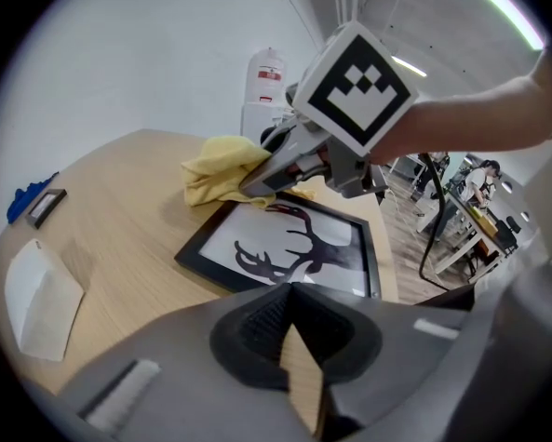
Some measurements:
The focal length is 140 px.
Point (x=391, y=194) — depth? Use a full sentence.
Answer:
From the look of it, point (x=391, y=194) is 213.6cm from the camera.
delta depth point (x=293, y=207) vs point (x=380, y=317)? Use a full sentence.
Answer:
From the camera, point (x=293, y=207) is more distant than point (x=380, y=317) by 14.8cm.
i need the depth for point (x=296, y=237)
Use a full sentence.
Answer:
The camera sees point (x=296, y=237) at a depth of 16.1cm.
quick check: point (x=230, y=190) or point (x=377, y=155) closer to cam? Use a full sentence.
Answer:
The nearer to the camera, of point (x=230, y=190) and point (x=377, y=155), is point (x=377, y=155).
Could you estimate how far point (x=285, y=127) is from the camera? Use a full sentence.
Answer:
Point (x=285, y=127) is at a depth of 14.3cm.
